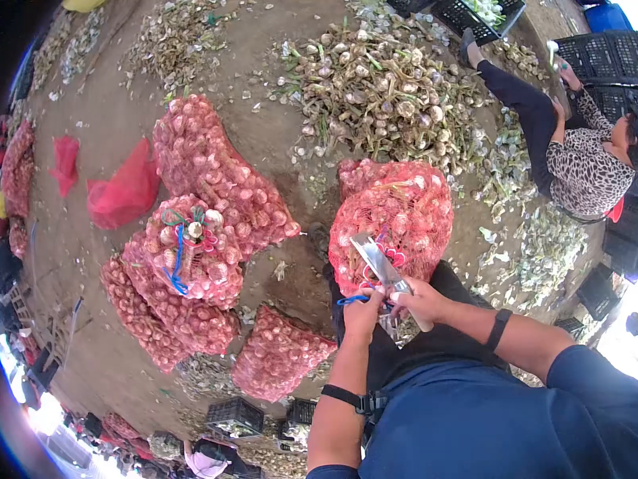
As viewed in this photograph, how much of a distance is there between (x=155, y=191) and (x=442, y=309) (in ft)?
4.02

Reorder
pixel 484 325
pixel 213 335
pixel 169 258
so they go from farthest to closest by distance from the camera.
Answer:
pixel 213 335 → pixel 169 258 → pixel 484 325

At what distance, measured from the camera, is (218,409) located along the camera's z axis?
57.77 inches

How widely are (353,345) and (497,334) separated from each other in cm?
26.0

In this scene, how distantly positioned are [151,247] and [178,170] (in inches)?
12.57

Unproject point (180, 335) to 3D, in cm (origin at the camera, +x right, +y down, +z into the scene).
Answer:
(-63.0, 41.9, 91.1)

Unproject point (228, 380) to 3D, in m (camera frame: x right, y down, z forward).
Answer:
(-0.654, 0.948, 1.407)

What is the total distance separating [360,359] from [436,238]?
369 millimetres

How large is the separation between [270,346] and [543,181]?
1.50 metres

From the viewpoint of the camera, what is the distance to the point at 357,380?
15.08 inches

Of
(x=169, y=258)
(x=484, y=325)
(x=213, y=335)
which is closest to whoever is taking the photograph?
(x=484, y=325)

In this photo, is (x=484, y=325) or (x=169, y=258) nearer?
(x=484, y=325)

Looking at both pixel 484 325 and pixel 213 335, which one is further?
pixel 213 335

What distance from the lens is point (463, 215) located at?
1105mm

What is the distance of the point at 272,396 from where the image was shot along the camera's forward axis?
49.20 inches

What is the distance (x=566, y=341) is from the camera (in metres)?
0.20

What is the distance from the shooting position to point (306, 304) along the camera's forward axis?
1.24 metres

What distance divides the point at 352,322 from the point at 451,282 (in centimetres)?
39.7

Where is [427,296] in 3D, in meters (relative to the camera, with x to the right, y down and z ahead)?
(0.198, 0.108, 0.417)

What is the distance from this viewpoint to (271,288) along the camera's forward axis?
1214 mm

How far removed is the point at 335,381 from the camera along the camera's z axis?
380mm

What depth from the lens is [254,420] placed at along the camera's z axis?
1.44m

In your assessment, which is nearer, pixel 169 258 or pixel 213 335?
pixel 169 258
